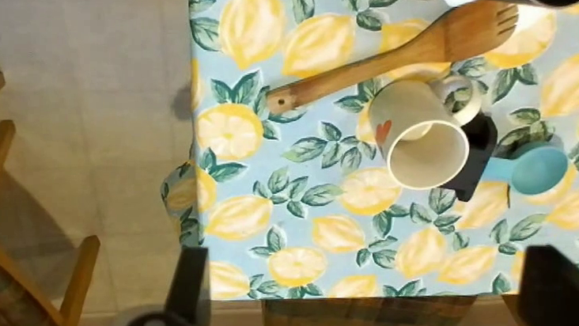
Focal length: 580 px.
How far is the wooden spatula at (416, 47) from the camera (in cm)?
59.3
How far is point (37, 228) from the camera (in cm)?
168.8
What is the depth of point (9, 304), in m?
1.222
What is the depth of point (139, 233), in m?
1.730
